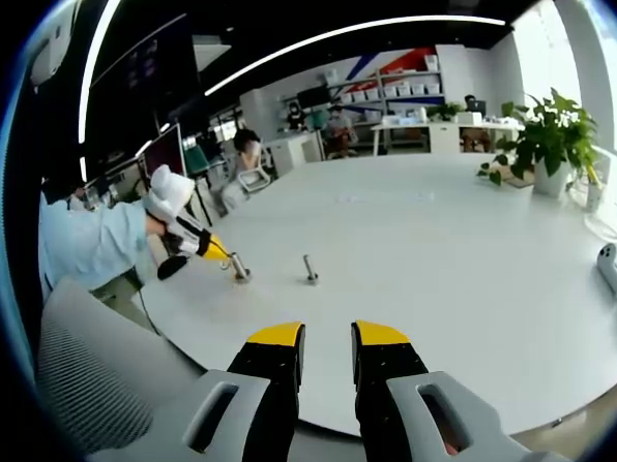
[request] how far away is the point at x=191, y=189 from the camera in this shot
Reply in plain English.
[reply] The point at x=191, y=189 is at a depth of 319 millimetres.
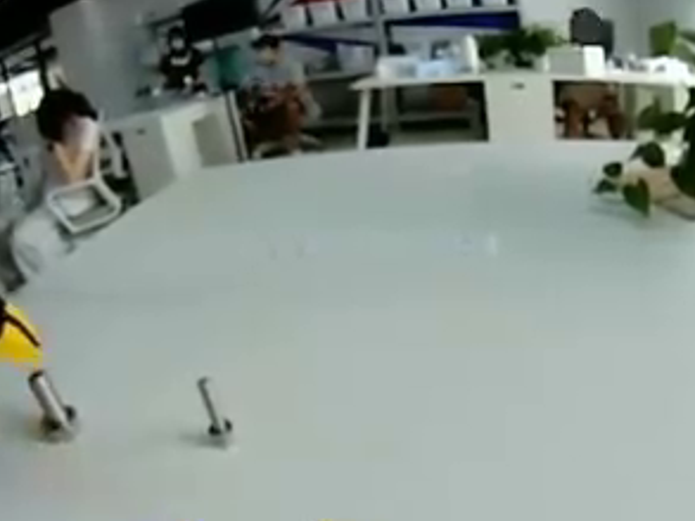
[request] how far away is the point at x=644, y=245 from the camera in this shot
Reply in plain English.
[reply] The point at x=644, y=245 is at a depth of 583 millimetres.
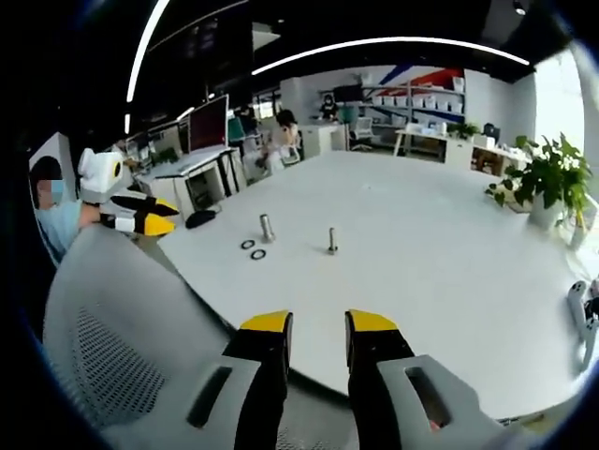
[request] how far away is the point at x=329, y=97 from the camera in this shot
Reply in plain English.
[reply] The point at x=329, y=97 is at a depth of 4591 millimetres.
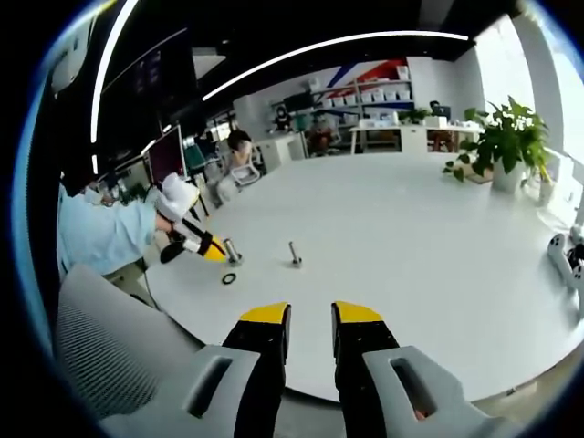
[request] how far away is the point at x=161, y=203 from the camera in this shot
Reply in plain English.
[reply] The point at x=161, y=203 is at a depth of 282 millimetres.
